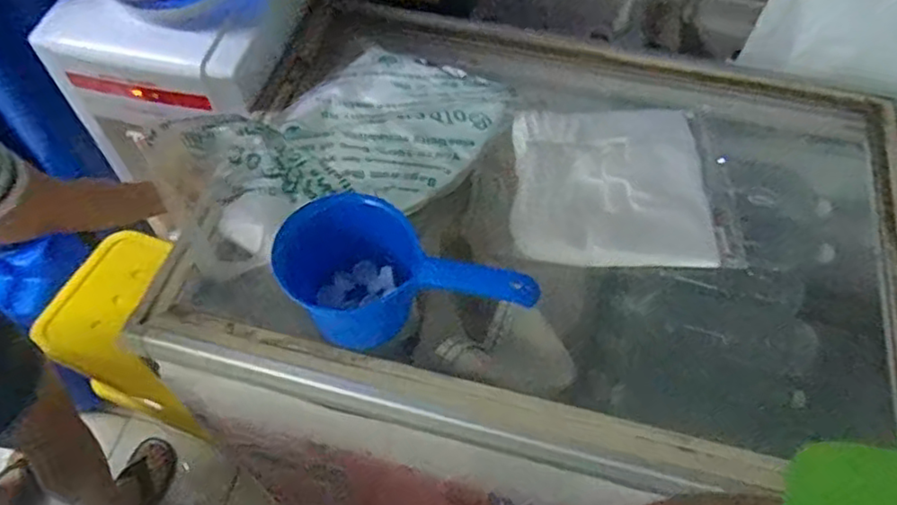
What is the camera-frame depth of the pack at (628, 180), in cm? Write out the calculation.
Opposite edges: (510, 230), (740, 230)
Real size across the line of sight ≈ 30.7 cm
Size in the image = 740 − 510 = 230 px
Focal length ≈ 650 px
Depth = focal length × real size / size in the image = 650 × 30.7 / 230 = 86.8 cm
